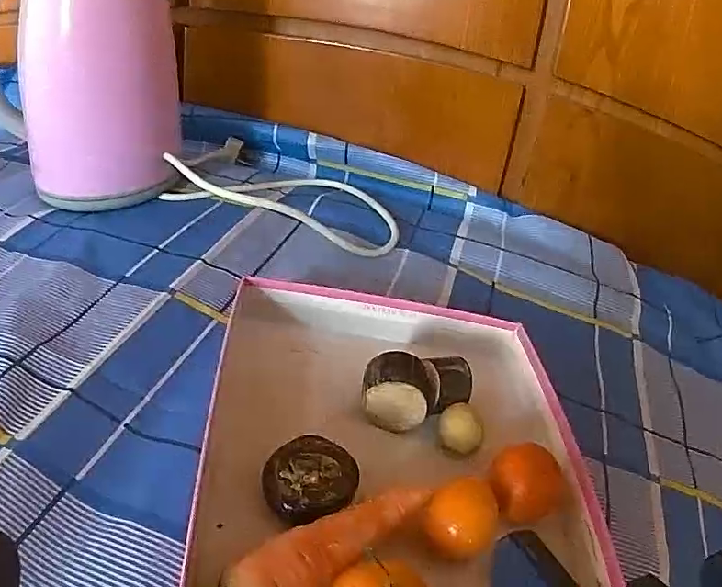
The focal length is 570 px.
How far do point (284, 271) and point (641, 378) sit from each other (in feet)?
0.958

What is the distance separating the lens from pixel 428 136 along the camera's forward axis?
0.572 m

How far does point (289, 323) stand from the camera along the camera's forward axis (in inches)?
13.79

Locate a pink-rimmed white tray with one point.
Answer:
(207, 423)

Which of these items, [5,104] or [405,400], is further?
[5,104]

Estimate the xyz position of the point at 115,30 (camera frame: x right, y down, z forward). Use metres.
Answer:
(-0.183, -0.217, 0.386)

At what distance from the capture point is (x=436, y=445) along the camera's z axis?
0.971 ft

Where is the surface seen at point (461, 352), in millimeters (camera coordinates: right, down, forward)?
(68, 38, 372)

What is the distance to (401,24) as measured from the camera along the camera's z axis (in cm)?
52.1

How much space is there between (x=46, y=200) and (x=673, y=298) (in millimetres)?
603

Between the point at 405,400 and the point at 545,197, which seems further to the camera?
the point at 545,197

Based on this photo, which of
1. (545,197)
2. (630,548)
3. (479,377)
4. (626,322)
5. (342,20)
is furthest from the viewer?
(545,197)

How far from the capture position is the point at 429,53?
1.749ft

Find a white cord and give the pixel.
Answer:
(313, 219)

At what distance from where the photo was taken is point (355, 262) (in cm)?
44.1

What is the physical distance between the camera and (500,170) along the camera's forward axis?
572 millimetres

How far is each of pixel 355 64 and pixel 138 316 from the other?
1.173 feet

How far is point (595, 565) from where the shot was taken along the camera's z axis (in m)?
0.231

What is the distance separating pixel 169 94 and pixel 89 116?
78 millimetres

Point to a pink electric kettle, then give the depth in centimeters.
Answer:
(97, 74), 39.6 centimeters
